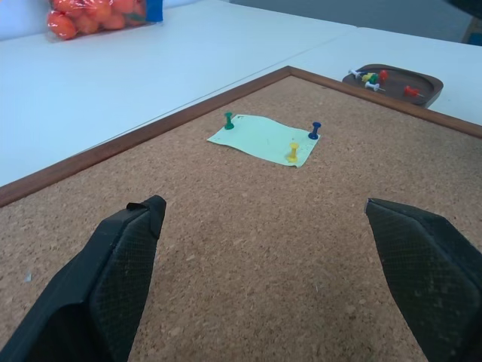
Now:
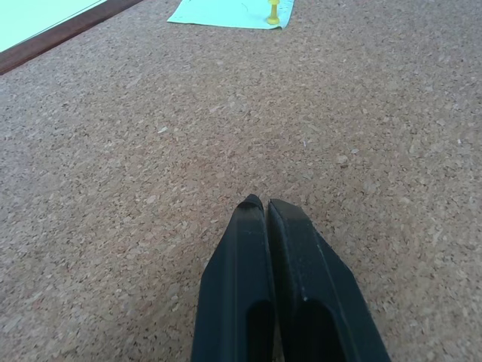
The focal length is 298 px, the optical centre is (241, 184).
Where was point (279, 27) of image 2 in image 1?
[296, 166]
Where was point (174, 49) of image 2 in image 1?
[206, 176]
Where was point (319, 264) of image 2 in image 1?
on the gripper
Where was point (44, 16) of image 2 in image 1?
[97, 125]
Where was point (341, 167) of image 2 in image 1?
[349, 318]
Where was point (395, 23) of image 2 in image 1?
[397, 173]
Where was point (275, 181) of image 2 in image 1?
[289, 325]
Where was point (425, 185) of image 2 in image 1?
hidden
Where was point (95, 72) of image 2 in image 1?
[135, 190]
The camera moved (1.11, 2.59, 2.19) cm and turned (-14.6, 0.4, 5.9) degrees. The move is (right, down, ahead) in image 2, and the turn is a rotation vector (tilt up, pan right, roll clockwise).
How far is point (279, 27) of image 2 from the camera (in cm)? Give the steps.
Same point in image 1: (296, 166)
Lens distortion: small
With the camera's turn undone = (296, 166) rotated by (14.6, -0.4, -5.9) degrees = (290, 81)
Shift in y = 81 − 27 = 54 px
Pixels from centre = 81 − 184 = -103 px
Depth = (focal length × move down − pixels from centre × move ahead) / shift = (298 × 2.59 − (-103) × 2.19) / 54 = (771.82 − (-225.57)) / 54 = 997.39 / 54 = 18.5 cm
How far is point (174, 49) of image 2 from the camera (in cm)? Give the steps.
Same point in image 1: (206, 176)
Lens distortion: small
With the camera's turn undone = (206, 176) rotated by (14.6, -0.4, -5.9) degrees = (198, 102)
Shift in y = 102 − 49 = 53 px
Pixels from centre = 102 − 184 = -82 px
Depth = (focal length × move down − pixels from centre × move ahead) / shift = (298 × 2.59 − (-82) × 2.19) / 53 = (771.82 − (-179.58)) / 53 = 951.4 / 53 = 18.0 cm
